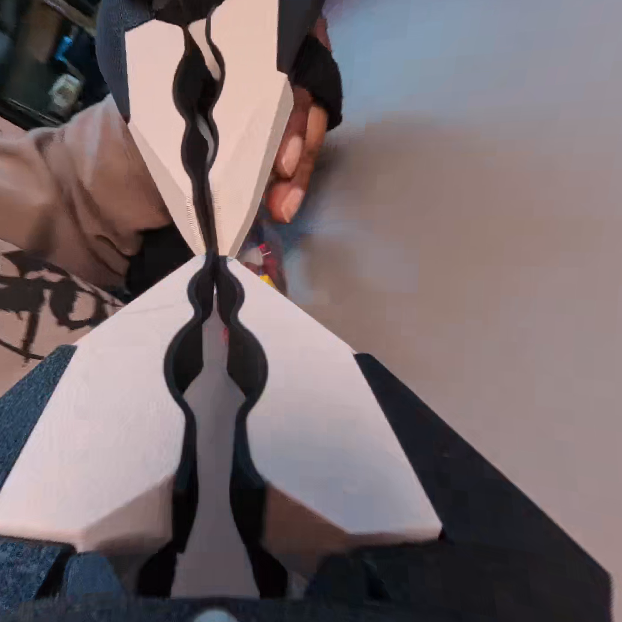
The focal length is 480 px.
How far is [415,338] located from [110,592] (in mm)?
136

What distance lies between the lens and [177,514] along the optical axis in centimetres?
7.1

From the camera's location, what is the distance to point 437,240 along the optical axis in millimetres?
186

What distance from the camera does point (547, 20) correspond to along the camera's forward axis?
0.193 m

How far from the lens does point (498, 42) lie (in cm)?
20.7

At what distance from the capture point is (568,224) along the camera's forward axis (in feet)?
0.499

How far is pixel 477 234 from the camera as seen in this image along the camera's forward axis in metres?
0.174

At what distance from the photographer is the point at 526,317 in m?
0.149

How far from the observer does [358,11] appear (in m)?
0.324

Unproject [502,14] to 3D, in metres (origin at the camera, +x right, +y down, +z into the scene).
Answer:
(0.074, -0.121, 0.214)

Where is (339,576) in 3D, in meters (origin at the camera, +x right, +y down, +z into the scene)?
(0.003, 0.032, 0.061)

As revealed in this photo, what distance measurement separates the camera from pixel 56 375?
81mm

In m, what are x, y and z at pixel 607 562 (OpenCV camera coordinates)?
(0.058, 0.051, 0.113)
